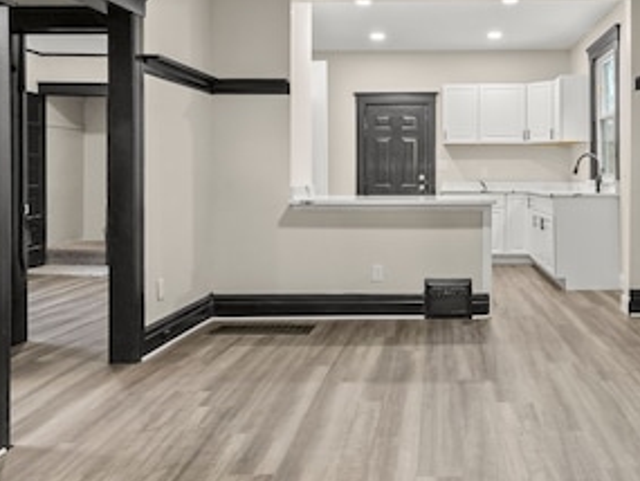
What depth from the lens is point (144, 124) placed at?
401 centimetres

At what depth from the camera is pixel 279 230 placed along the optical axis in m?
5.00

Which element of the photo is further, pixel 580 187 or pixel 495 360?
pixel 580 187

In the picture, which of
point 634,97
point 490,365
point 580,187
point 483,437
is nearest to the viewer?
point 483,437

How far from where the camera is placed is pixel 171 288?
4493mm

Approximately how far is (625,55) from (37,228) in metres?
6.48

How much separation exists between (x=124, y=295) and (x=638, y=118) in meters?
3.52

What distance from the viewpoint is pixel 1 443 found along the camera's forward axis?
2894 mm

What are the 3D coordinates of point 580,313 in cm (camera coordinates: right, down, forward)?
(193, 54, 482)

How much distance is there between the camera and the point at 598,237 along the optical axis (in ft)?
18.8

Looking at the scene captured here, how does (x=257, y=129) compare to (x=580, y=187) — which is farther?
(x=580, y=187)

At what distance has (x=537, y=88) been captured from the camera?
24.8 feet

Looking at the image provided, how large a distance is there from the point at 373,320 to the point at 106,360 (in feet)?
5.72

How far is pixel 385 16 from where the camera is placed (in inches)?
255

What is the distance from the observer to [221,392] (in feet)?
11.5

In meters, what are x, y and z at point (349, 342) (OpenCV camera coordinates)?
(0.21, 0.63, 4.36)

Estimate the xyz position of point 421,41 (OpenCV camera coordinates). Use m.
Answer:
(1.19, -2.32, 7.60)

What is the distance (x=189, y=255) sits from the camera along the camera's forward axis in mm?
4744

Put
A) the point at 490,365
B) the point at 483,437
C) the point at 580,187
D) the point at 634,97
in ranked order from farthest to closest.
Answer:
1. the point at 580,187
2. the point at 634,97
3. the point at 490,365
4. the point at 483,437

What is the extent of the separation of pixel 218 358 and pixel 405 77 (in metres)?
5.30

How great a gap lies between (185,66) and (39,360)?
1.93m

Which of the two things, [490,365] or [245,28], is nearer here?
[490,365]

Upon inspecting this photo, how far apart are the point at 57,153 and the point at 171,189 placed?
5071mm
